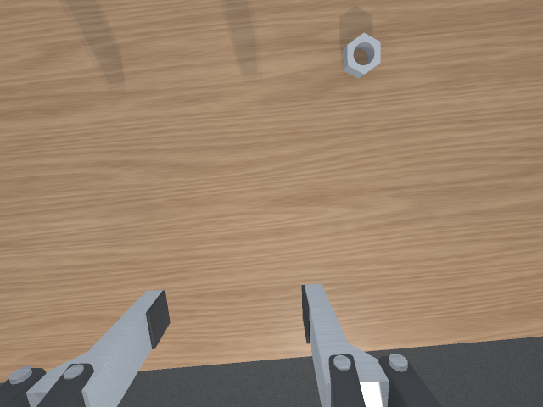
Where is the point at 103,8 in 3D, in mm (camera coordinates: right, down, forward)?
(-100, -117, 157)

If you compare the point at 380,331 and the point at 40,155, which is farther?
the point at 380,331

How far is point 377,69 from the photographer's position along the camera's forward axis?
164 millimetres

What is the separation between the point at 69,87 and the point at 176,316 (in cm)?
17.1

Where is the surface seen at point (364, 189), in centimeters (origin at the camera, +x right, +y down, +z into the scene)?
(6.3, -1.0, 17.9)

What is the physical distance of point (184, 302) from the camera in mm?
196

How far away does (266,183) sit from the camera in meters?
0.178

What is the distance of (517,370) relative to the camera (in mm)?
1278

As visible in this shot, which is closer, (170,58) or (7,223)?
(170,58)

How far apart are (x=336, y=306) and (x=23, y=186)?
23.5cm

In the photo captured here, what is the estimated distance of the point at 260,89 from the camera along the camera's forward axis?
166mm

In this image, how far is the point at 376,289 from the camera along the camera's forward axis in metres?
0.194

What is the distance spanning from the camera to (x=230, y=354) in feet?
0.671

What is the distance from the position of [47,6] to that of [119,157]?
3.73 inches

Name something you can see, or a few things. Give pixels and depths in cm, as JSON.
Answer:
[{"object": "nut", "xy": [369, 48], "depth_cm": 15.6}]

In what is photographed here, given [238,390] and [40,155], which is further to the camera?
[238,390]

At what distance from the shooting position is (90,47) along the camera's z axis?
16.1cm

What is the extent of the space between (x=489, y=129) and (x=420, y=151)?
0.046 meters
